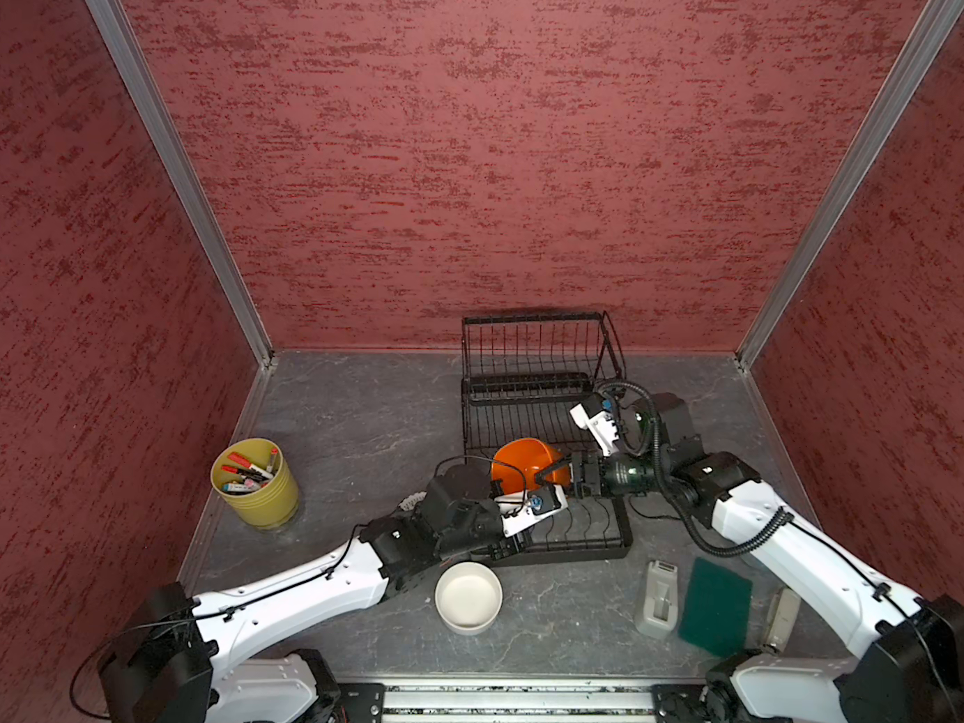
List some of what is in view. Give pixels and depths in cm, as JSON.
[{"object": "green sponge pad", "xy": [716, 611], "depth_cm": 85.2}]
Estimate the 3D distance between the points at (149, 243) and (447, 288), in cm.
55.4
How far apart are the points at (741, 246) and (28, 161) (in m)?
1.17
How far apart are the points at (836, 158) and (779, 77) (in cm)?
21.4
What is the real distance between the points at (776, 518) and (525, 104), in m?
0.72
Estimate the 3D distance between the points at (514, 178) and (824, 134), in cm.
54.1
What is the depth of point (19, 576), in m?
0.61
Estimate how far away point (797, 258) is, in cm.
104.3
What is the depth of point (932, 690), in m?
0.41
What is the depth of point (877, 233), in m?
0.87
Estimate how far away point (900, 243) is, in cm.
82.9
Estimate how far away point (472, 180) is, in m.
0.93
